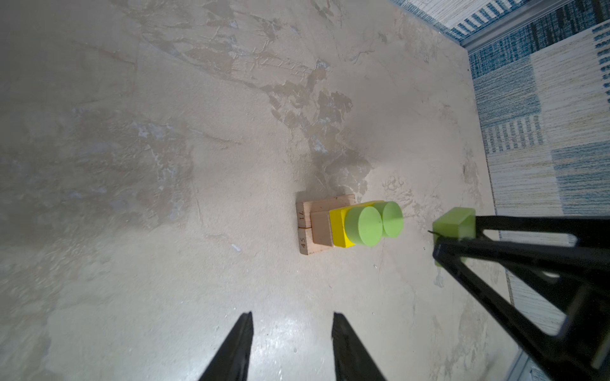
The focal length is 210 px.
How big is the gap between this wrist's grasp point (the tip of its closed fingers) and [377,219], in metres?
0.114

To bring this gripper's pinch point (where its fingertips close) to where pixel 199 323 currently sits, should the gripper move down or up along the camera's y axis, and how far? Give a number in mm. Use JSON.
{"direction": "down", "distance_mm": 52}

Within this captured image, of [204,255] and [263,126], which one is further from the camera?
[263,126]

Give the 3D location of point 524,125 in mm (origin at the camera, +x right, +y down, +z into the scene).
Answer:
(562, -133, 516)

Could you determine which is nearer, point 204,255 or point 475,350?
point 204,255

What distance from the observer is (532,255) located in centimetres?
10.5

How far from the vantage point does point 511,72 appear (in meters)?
0.526

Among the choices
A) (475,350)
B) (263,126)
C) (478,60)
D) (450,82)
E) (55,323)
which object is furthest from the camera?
(478,60)

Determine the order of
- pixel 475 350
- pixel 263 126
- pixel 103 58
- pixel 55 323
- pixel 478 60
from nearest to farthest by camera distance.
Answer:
pixel 55 323 < pixel 103 58 < pixel 263 126 < pixel 475 350 < pixel 478 60

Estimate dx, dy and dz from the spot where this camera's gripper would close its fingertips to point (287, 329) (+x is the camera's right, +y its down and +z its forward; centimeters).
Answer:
(-0.4, 8.1, 11.2)

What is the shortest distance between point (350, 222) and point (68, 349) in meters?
0.200

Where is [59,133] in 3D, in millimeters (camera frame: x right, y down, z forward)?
(-152, -31, 139)

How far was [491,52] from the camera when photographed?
55.1cm

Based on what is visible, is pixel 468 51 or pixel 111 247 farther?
pixel 468 51

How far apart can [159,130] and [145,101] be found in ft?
0.074

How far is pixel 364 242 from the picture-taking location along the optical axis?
16.9 centimetres

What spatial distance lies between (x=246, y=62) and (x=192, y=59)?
5.1 cm

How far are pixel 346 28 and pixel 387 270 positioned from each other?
0.324 m

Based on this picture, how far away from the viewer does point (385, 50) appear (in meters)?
0.351

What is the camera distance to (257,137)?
0.213 meters

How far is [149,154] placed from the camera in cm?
16.4

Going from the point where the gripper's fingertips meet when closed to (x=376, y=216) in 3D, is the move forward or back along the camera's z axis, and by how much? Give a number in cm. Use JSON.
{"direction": "forward", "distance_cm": 8.4}

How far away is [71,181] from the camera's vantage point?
5.48 inches

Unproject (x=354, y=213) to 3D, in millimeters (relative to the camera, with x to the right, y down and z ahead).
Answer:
(50, 23, 175)

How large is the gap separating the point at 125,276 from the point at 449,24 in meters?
0.743

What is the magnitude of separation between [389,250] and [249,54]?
289 millimetres

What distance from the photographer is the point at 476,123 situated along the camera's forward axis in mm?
532
